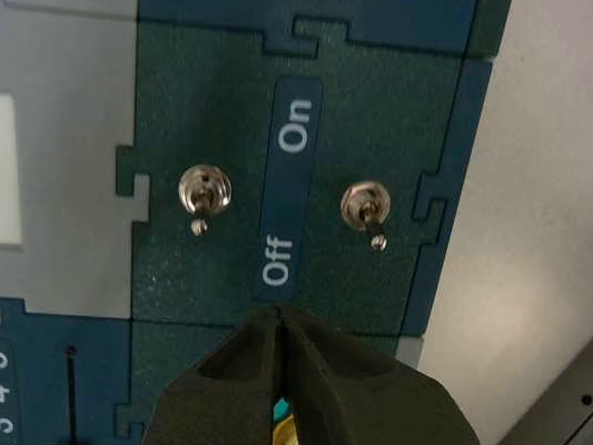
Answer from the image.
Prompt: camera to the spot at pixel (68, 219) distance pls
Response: 15.5cm

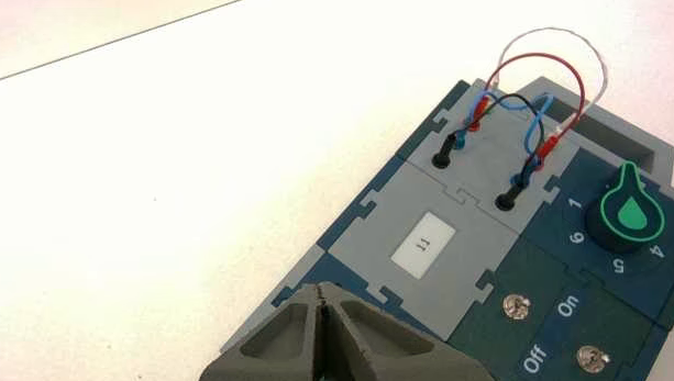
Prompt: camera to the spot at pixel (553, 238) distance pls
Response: 36.2cm

